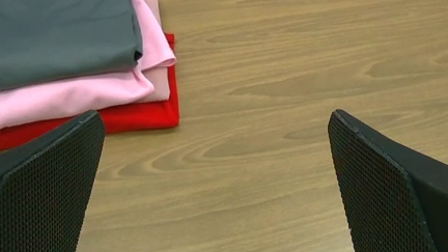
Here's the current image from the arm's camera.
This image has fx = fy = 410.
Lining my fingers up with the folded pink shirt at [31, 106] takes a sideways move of 7.5 inches left.
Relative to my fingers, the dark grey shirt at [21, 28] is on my left.
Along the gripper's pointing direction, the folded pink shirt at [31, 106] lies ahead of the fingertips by 5.8 inches.
